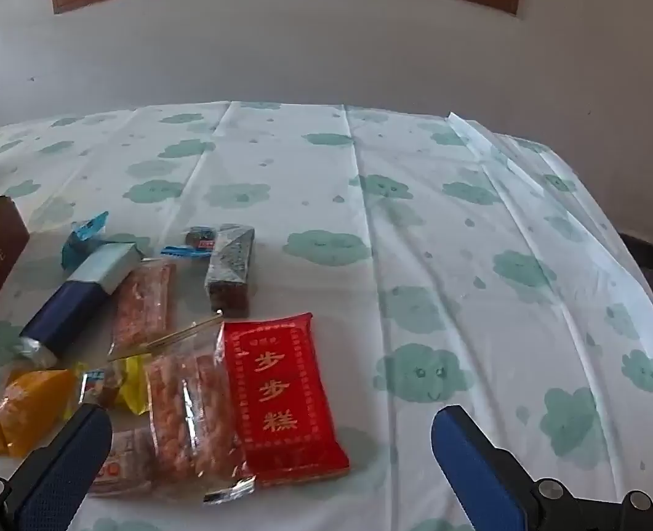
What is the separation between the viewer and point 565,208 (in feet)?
1.249

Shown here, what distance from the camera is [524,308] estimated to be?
0.934 feet

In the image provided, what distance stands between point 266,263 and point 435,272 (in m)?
0.137

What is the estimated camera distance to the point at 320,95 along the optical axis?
1.150 meters

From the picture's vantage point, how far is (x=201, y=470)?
6.12 inches

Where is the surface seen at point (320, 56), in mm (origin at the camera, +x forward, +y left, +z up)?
(1064, -4, 655)

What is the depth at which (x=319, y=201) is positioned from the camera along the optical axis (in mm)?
361

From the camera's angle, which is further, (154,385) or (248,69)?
(248,69)

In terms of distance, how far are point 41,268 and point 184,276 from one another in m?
0.144

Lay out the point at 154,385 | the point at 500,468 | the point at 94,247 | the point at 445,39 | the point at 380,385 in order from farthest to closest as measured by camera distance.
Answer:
1. the point at 445,39
2. the point at 94,247
3. the point at 380,385
4. the point at 154,385
5. the point at 500,468

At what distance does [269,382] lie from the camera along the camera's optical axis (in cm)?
20.5

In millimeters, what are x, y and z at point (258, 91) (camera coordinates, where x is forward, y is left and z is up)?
(1143, 204, 575)

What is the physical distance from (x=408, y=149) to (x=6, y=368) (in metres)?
0.490

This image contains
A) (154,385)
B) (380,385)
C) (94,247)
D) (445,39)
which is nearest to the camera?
(154,385)

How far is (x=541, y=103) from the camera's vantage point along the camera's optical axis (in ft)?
3.580

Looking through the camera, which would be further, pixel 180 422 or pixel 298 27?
pixel 298 27

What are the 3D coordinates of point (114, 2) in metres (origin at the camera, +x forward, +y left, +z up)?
(0.901, 0.660, 0.916)

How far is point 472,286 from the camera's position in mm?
297

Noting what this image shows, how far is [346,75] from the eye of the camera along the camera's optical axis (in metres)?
1.103

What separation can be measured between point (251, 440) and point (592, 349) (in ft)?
0.921

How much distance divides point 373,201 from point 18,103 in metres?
1.616

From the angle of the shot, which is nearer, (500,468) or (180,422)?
(500,468)

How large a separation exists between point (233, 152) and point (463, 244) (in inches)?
10.85
